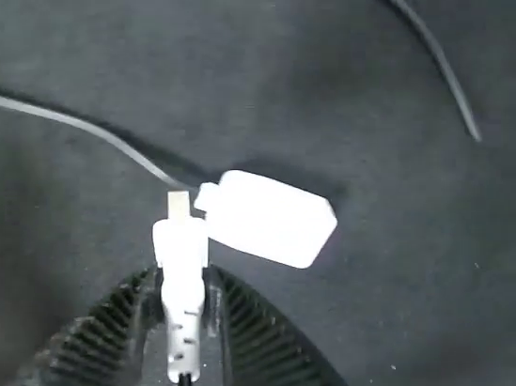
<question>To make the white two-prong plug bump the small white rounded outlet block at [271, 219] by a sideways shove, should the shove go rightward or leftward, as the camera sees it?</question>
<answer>rightward</answer>
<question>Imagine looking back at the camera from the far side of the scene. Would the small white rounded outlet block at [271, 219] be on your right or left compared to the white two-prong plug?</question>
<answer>left</answer>
